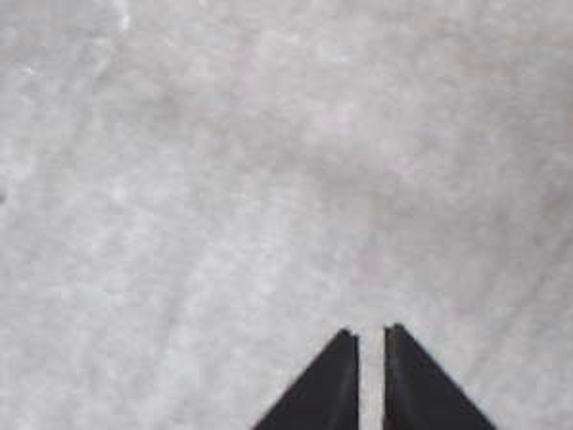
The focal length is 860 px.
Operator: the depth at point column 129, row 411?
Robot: roughly 0.225m
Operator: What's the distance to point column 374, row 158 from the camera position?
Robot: roughly 0.214m
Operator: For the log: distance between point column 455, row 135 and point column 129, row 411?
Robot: roughly 0.106m
